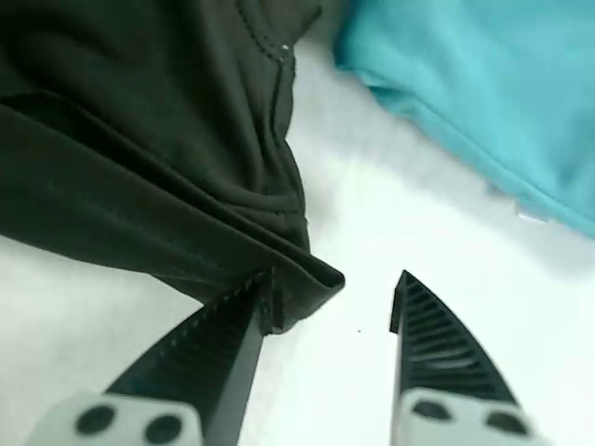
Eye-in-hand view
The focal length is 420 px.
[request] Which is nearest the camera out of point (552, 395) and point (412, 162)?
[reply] point (412, 162)
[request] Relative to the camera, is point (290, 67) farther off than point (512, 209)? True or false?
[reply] false
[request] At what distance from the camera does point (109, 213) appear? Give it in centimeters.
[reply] approximately 12.2cm
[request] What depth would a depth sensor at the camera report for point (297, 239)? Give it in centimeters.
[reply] approximately 13.8cm
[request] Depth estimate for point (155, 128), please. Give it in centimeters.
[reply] approximately 12.1cm
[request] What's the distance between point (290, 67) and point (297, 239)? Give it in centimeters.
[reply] approximately 5.5cm
